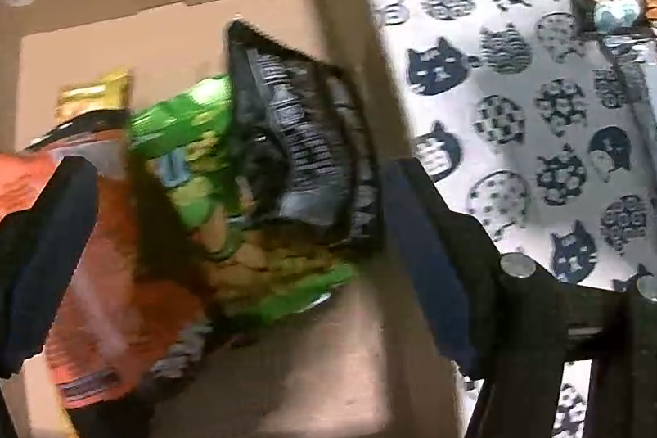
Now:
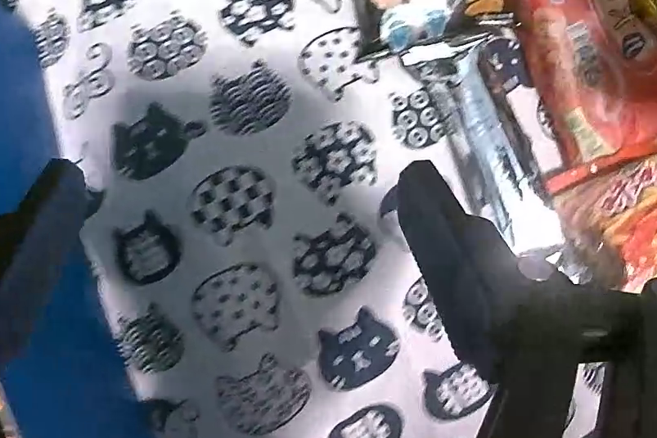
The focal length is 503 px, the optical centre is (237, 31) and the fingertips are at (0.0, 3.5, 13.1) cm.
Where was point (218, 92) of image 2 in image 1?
[485, 39]
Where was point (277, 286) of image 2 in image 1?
[527, 192]
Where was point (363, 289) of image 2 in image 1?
[577, 206]
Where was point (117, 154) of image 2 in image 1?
[411, 72]
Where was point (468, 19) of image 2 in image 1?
[645, 21]
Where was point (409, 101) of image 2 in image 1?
[604, 74]
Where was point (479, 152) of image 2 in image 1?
[656, 113]
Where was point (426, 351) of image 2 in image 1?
[614, 263]
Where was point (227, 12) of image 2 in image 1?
out of view
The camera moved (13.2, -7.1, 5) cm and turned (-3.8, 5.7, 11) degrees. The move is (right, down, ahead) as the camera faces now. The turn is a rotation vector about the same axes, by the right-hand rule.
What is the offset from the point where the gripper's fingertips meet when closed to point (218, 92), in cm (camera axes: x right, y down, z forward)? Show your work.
Match in image 1: (485, 39)
Lens distortion: too large to triangulate
Depth by eye ~ 24.9 cm
Right of the camera = (x - centre x) * depth / focal length = (218 - 237) * 24.9 / 503 = -0.9 cm
Down from the camera = (y - centre y) * depth / focal length = (92 - 31) * 24.9 / 503 = 3.0 cm
From the fingertips = (right, down, depth) - fingertips = (-0.9, 3.0, 24.9) - (0.0, 3.5, 13.1) = (-0.9, -0.5, 11.8) cm
Between the fingers? no
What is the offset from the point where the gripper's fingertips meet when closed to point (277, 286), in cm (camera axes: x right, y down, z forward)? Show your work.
Match in image 1: (527, 192)
Lens distortion: too large to triangulate
Depth by eye ~ 20.6 cm
Right of the camera ~ 1.8 cm
Down from the camera ~ 11.5 cm
From the fingertips = (right, down, depth) - fingertips = (1.8, 11.5, 20.6) - (0.0, 3.5, 13.1) = (1.8, 8.0, 7.5) cm
Between the fingers? no
